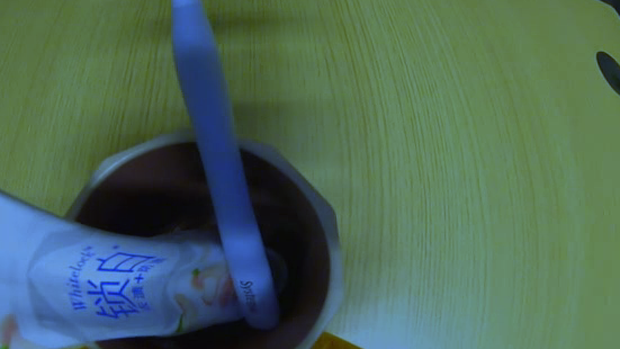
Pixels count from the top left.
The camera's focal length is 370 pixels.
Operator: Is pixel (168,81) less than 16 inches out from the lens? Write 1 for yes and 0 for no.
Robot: 1
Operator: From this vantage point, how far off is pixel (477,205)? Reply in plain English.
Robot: About 7.4 inches from the camera.
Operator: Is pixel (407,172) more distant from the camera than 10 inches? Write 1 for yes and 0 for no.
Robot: 0
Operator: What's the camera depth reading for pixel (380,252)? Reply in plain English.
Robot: About 6.9 inches.
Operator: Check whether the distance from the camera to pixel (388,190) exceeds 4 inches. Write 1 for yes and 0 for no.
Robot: 1
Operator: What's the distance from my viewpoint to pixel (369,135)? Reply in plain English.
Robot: I'd estimate 7.6 inches.
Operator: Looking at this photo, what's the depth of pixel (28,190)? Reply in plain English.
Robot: About 6.3 inches.
